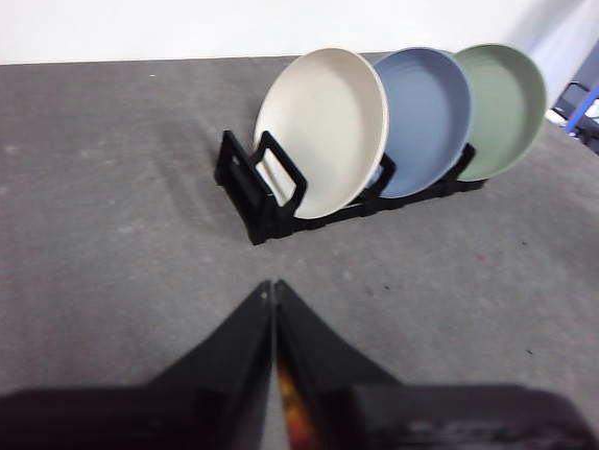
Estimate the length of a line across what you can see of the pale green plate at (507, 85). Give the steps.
Real size ≈ 18.0 cm
Edges: (498, 44), (504, 171)
Size in the image = sqrt((504 - 498)^2 + (171 - 44)^2) = 127 px
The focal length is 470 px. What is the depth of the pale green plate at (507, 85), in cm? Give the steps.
Distance = focal length * real size / size in the image = 470 * 18.0 / 127 = 66.6 cm
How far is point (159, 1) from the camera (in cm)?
72.6
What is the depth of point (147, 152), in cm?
61.4
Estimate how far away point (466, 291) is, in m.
0.56
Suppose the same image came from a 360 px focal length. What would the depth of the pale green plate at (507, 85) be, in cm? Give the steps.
Distance = focal length * real size / size in the image = 360 * 18.0 / 127 = 51.0 cm
